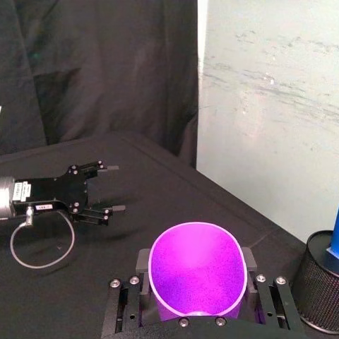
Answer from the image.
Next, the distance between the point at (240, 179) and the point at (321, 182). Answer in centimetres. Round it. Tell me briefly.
About 30 centimetres.
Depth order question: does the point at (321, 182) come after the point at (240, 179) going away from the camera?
no
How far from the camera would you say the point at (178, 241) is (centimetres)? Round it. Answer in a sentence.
I'd say 16 centimetres.
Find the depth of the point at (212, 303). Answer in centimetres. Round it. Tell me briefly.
Roughly 17 centimetres from the viewpoint.
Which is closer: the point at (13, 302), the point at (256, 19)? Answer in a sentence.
It looks like the point at (13, 302) is nearer.
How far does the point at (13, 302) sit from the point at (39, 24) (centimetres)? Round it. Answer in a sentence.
The distance is about 61 centimetres.
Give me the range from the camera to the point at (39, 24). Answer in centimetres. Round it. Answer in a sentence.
The depth is 67 centimetres.
